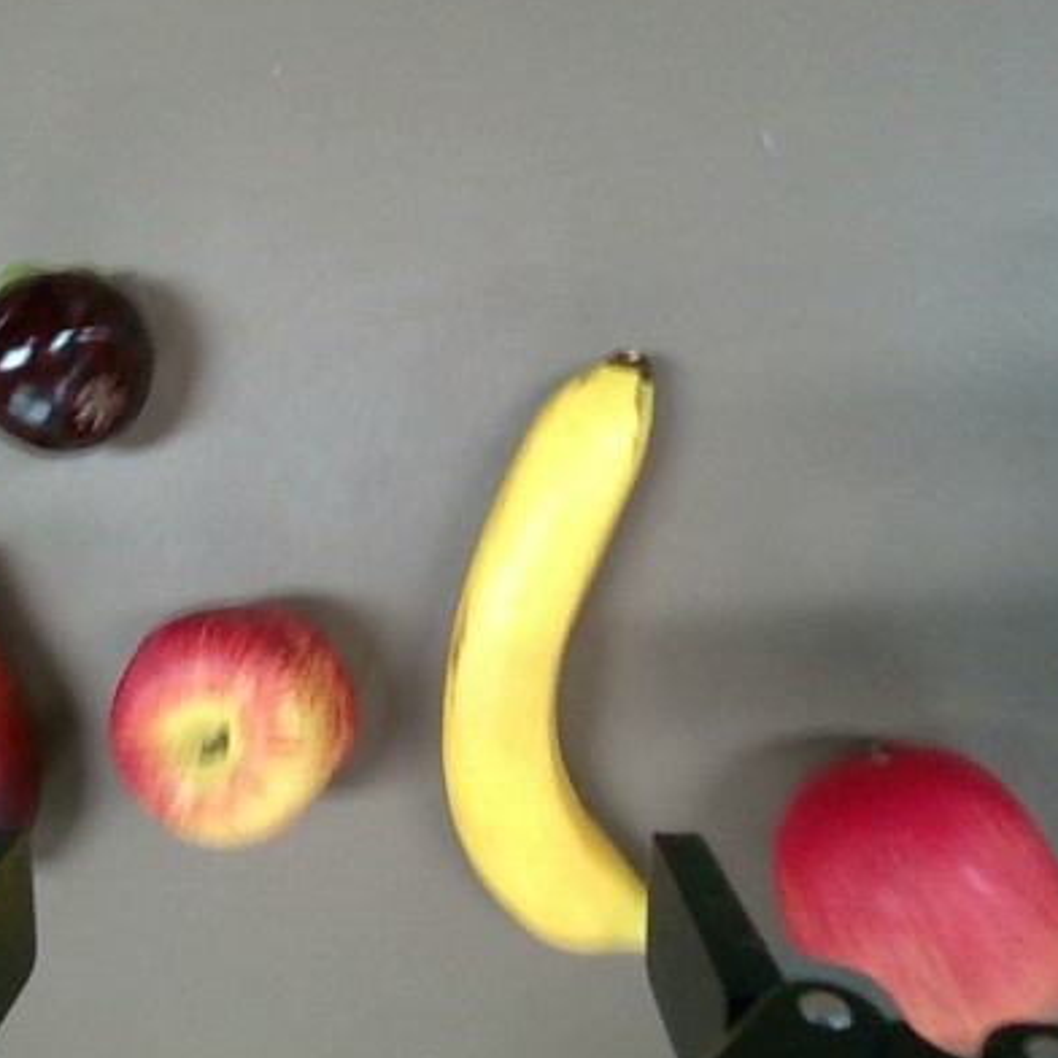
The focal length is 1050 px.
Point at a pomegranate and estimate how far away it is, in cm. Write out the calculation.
Location: (932, 883)
Edge pixels: (809, 958), (1046, 839)
Apparent size = √((1046 - 809)² + (958 - 839)²) = 265 px
Actual size ≈ 6.8 cm
Depth = focal length · actual size / apparent size = 1050 · 6.8 / 265 = 26.9 cm
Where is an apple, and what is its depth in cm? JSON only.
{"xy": [230, 727], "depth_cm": 30.9}
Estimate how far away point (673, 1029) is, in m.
0.136
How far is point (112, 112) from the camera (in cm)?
36.7
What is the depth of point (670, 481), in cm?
33.6
